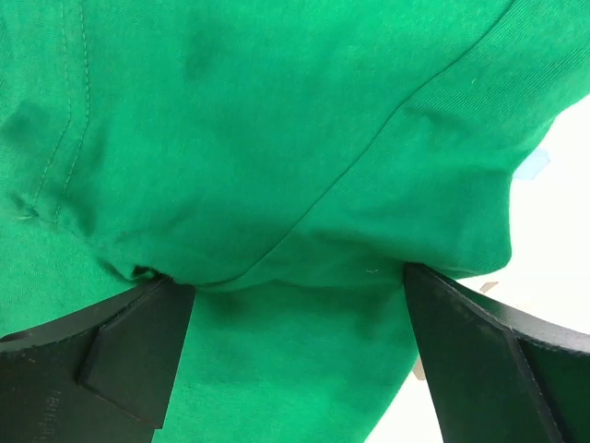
Work out how far point (299, 421) is from the camera's viewpoint.
=> around 16.9 cm
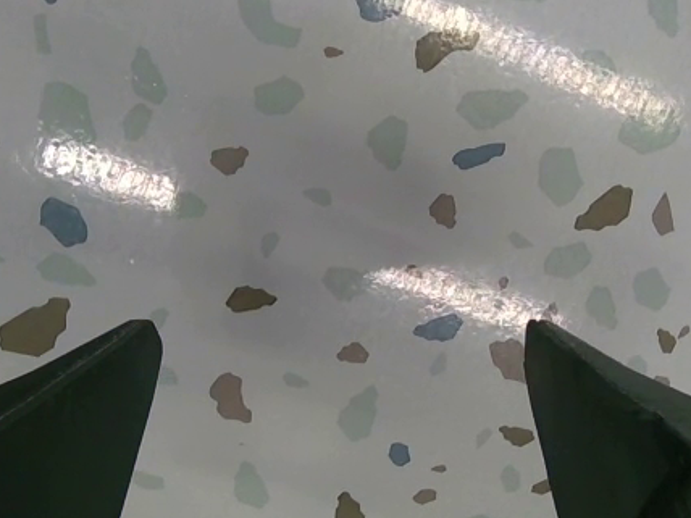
Work out how far point (448, 208) is from the camera's viewpoint.
=> around 19.4 cm
